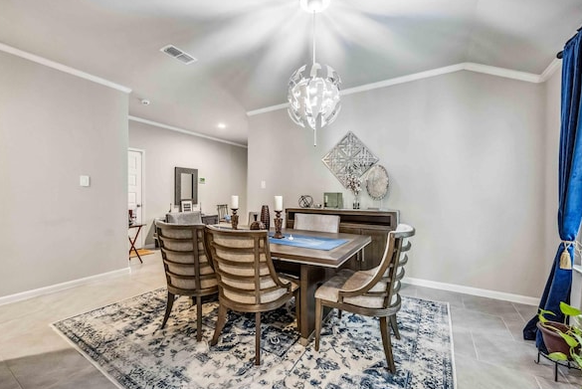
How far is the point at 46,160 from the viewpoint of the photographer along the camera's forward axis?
300 cm

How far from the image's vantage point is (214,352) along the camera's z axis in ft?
6.30

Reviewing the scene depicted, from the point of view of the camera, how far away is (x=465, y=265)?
10.6ft

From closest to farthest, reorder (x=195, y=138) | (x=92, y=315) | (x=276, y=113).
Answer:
(x=92, y=315) < (x=276, y=113) < (x=195, y=138)

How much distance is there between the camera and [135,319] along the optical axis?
238 centimetres

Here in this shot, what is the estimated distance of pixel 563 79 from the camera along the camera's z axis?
7.08 feet

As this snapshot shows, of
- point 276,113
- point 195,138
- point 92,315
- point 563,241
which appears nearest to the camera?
point 563,241

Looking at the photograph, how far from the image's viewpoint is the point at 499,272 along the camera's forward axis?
3.06 m

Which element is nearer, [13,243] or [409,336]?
[409,336]

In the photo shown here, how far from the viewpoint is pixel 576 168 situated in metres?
1.92

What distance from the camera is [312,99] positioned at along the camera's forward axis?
230 cm

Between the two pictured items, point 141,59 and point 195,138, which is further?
point 195,138

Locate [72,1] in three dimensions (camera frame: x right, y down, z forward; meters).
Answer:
(-1.76, -1.55, 2.09)

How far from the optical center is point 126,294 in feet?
9.76

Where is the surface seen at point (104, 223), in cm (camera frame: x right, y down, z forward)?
(-256, 40, 353)

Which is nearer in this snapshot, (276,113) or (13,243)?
(13,243)

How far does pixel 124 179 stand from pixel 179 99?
155cm

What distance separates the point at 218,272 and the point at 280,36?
2255 mm

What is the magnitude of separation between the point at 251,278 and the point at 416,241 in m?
2.57

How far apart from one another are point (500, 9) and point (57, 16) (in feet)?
12.0

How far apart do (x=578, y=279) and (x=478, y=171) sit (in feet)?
4.76

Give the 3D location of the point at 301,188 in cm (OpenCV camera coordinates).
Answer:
(17, -9, 436)

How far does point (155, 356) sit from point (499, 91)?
4226mm
